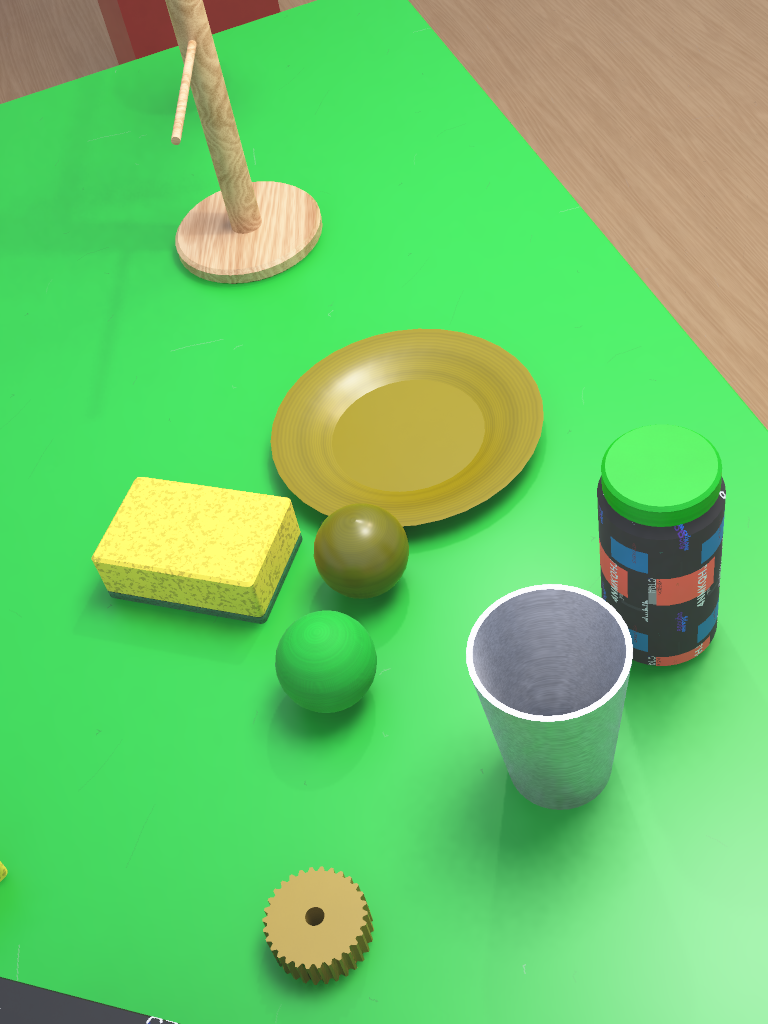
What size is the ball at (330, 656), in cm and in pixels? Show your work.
Physical size ≈ 5.5 cm
Opposite edges: (290, 697), (361, 625)
Apparent size = √((361 − 290)² + (697 − 625)²) = 101 px
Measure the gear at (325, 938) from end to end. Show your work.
Physical size ≈ 5.3 cm
Opposite edges: (294, 876), (343, 974)
Apparent size = √((343 − 294)² + (974 − 876)²) = 110 px
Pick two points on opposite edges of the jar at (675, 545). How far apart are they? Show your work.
Physical size ≈ 6.2 cm
Opposite edges: (599, 545), (722, 545)
Apparent size = 722 − 599 = 123 px
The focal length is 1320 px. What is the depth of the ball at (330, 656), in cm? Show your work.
Distance from the camera = focal length × physical size ÷ apparent size = 1320 × 5.5 ÷ 101 = 71.9 cm
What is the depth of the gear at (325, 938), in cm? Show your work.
Distance from the camera = focal length × physical size ÷ apparent size = 1320 × 5.3 ÷ 110 = 63.6 cm
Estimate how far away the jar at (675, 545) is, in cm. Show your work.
Distance from the camera = focal length × physical size ÷ apparent size = 1320 × 6.2 ÷ 123 = 66.5 cm
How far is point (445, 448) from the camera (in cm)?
86.3
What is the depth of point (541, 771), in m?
0.650
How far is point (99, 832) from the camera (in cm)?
72.0
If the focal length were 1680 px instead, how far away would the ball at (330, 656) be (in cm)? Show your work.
Distance from the camera = focal length × physical size ÷ apparent size = 1680 × 5.5 ÷ 101 = 91.5 cm
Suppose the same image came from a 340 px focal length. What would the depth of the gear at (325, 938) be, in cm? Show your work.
Distance from the camera = focal length × physical size ÷ apparent size = 340 × 5.3 ÷ 110 = 16.4 cm
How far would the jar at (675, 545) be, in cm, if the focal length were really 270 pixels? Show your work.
Distance from the camera = focal length × physical size ÷ apparent size = 270 × 6.2 ÷ 123 = 13.6 cm
